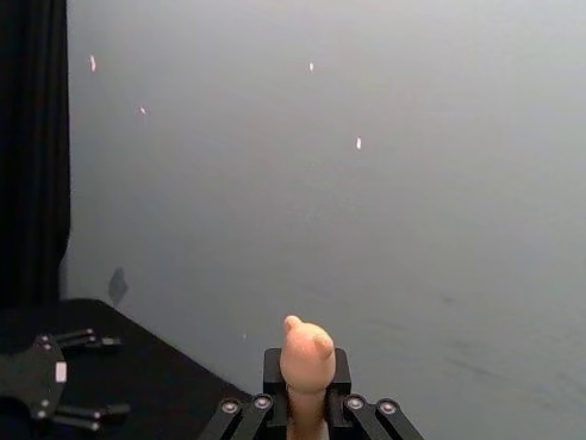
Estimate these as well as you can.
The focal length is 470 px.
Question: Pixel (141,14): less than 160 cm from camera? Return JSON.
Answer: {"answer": true}

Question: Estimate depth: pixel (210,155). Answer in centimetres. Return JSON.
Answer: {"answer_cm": 68.2}

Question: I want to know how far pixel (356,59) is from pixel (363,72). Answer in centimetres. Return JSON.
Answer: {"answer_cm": 1.8}

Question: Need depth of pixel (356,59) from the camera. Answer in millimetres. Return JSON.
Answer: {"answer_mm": 515}

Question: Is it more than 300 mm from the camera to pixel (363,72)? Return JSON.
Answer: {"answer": true}

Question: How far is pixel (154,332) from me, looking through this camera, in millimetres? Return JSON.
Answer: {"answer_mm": 799}

